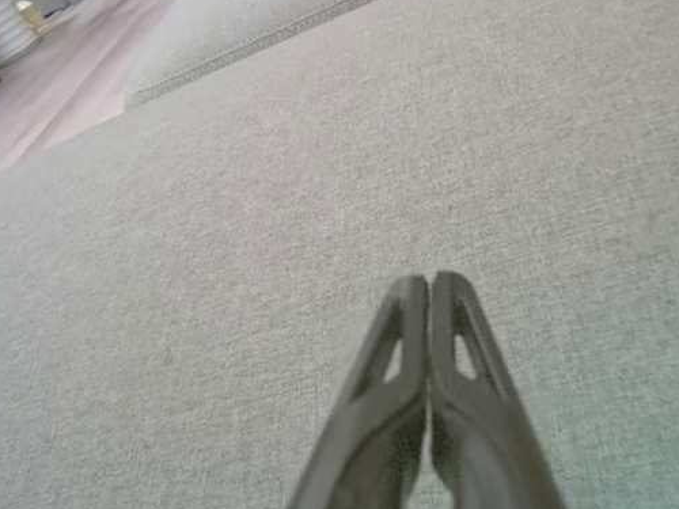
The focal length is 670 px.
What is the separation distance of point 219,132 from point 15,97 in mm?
2735

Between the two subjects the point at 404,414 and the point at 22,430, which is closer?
the point at 404,414

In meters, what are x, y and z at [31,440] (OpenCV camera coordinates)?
(-0.105, 0.064, 0.245)

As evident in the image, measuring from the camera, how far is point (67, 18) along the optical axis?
3.664 metres

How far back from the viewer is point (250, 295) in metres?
0.235

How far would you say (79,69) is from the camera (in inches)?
102.59

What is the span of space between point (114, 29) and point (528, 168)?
2.986 m

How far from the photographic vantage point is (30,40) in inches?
136.12

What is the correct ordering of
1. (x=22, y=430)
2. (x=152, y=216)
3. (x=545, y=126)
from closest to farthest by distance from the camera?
(x=545, y=126) < (x=22, y=430) < (x=152, y=216)

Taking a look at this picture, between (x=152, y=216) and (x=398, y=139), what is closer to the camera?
(x=398, y=139)

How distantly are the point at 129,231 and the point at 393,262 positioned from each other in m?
0.153

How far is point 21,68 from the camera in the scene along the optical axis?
3.213 metres

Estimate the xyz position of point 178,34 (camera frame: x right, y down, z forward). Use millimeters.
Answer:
(-164, -227, 710)

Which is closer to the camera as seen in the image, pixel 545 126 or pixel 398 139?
pixel 545 126

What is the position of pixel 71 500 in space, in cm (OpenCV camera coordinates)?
(-8.1, 7.5, 21.6)

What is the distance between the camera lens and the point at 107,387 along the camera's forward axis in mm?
242

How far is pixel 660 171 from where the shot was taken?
18.3 cm

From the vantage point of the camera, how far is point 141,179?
353 millimetres

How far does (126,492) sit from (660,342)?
0.514 ft

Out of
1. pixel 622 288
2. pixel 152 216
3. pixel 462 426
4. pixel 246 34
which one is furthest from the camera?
pixel 246 34

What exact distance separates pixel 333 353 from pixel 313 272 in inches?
1.47

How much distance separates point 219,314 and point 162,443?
4.7 cm

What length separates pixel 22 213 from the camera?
40.9 centimetres
